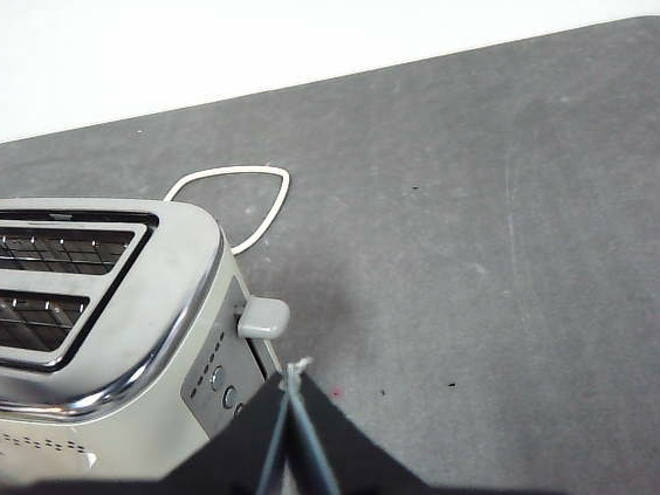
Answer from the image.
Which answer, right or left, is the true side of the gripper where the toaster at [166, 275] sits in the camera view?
Left
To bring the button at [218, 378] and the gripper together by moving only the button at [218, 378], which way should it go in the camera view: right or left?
Right
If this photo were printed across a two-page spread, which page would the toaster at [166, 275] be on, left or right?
Left
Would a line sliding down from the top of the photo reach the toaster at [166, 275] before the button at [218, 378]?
Yes
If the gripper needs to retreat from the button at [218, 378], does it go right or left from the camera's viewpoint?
Right
